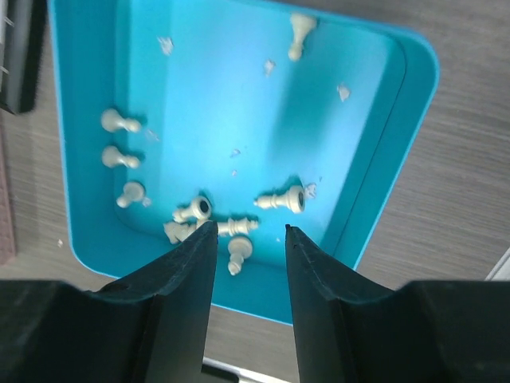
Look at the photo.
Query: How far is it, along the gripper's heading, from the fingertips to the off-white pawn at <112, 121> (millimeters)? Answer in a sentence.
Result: Measured along the approach axis, the fingertips are short of the off-white pawn at <112, 121> by 90 millimetres.
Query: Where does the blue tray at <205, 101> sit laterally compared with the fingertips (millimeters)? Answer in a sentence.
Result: The lateral offset of the blue tray at <205, 101> from the gripper fingertips is 32 millimetres to the left.
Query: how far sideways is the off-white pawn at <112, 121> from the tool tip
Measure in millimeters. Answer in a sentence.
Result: Taken left-right from the claw, the off-white pawn at <112, 121> is located 96 millimetres to the left.
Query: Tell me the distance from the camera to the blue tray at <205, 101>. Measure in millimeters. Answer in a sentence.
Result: The z-distance from the camera to the blue tray at <205, 101> is 210 millimetres.
